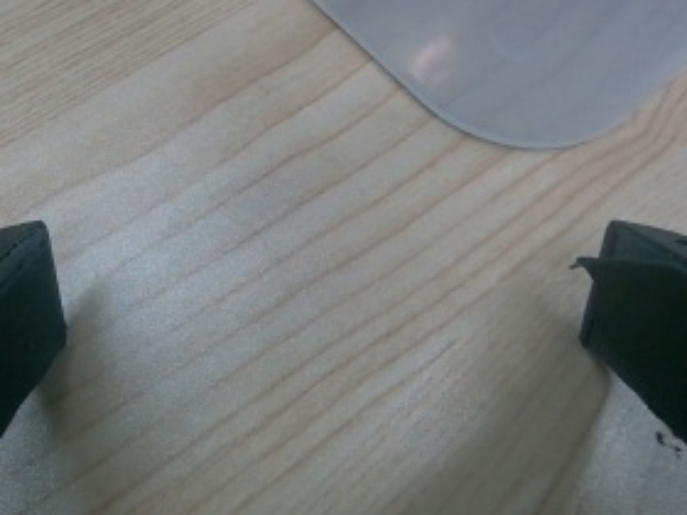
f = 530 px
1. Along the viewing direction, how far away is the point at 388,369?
Approximately 9.6 centimeters
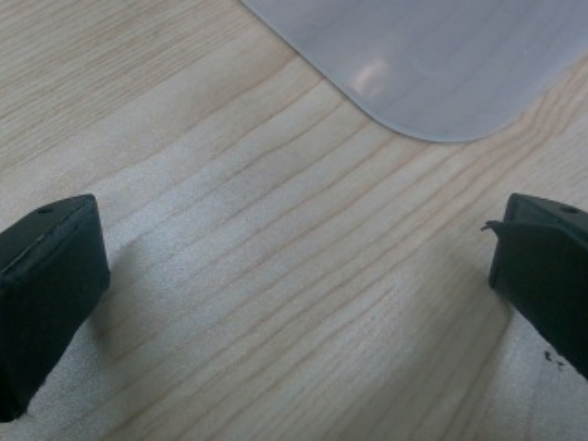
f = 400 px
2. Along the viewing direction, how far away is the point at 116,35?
Approximately 12.2 centimeters
